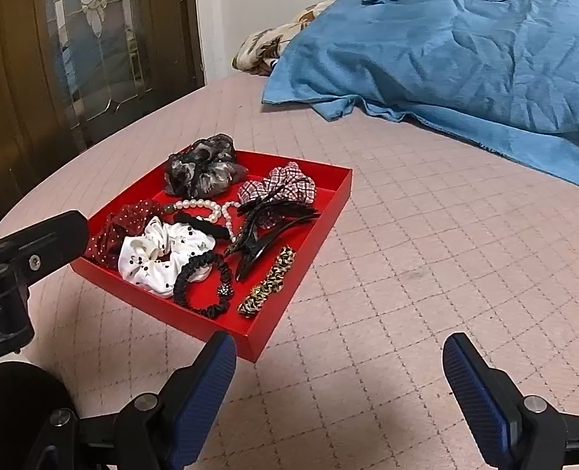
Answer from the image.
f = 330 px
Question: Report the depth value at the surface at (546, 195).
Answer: 35.7 cm.

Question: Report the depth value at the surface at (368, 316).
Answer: 24.4 cm.

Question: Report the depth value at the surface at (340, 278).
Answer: 28.1 cm.

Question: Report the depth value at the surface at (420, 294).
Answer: 25.7 cm.

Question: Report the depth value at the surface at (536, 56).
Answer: 37.8 cm.

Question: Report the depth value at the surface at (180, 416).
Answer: 6.9 cm.

